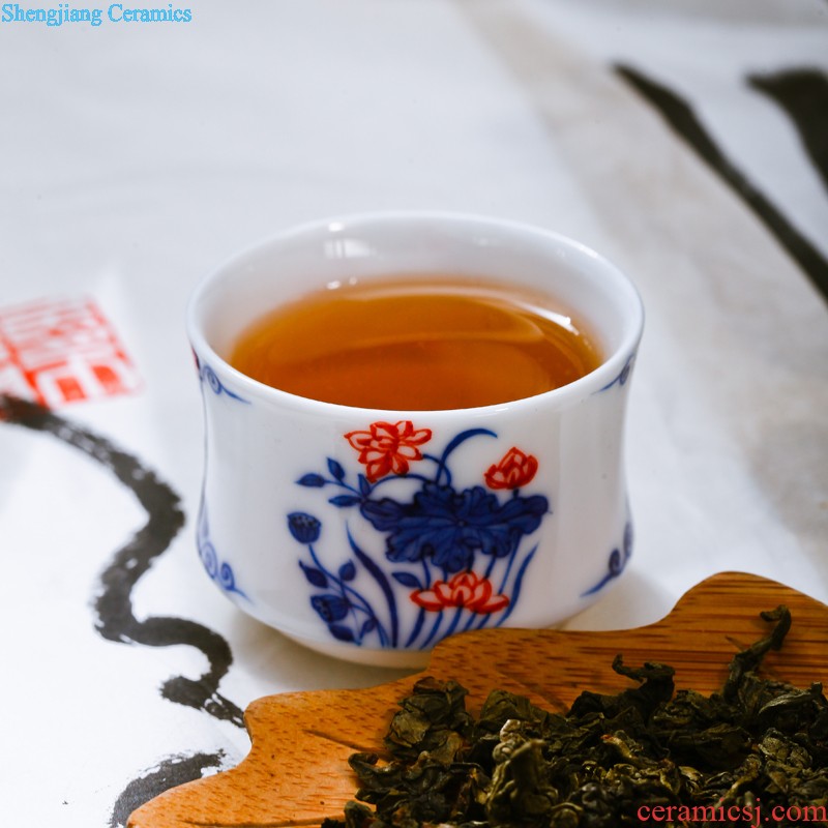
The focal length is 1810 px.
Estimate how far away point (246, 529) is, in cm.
26.2
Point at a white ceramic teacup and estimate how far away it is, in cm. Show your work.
Position in the image: (414, 476)
Edges: (200, 523), (628, 386)
Span in pixels = sqrt((628 - 200)^2 + (523 - 386)^2) = 449 px
Physical span ≈ 6.4 cm
Distance = focal length * physical span / span in pixels = 1810 * 6.4 / 449 = 25.8 cm
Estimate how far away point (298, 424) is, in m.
0.247
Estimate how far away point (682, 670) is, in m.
0.260
